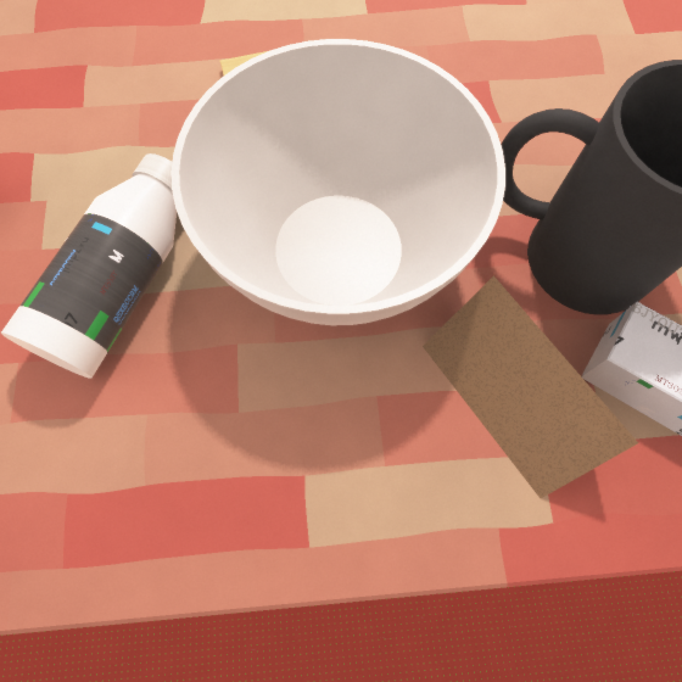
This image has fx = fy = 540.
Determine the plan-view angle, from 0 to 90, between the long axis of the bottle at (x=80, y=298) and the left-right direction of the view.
about 67°
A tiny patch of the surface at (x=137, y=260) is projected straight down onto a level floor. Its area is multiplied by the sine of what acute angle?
about 30°
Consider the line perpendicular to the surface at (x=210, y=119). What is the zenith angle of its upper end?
about 81°
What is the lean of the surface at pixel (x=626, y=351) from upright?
about 90°
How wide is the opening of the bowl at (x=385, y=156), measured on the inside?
about 14 cm
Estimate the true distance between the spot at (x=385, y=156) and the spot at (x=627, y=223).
about 14 cm
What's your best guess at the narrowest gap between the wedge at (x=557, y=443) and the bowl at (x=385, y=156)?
about 2 cm
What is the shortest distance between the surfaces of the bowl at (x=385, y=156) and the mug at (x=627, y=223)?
about 1 cm
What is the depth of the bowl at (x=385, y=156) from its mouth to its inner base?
about 8 cm
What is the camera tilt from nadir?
about 21°
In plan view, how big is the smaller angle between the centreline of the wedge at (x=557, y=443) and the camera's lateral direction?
about 56°
